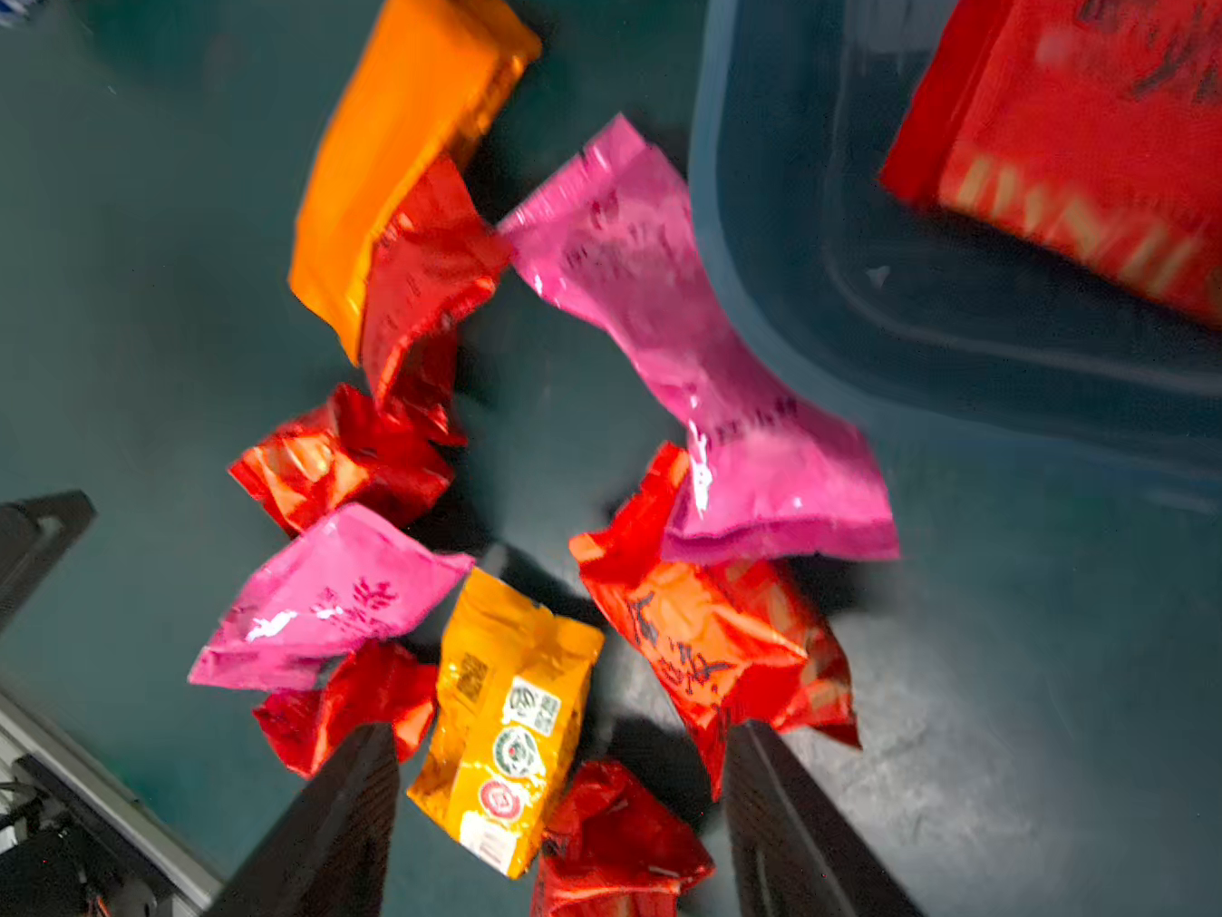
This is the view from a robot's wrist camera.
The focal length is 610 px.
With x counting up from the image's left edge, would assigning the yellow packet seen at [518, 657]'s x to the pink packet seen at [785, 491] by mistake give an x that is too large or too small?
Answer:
too small
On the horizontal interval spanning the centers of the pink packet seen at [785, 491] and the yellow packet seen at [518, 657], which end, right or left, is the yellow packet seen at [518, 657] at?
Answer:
left
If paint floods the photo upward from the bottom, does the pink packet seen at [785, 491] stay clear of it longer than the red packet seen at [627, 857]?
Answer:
yes
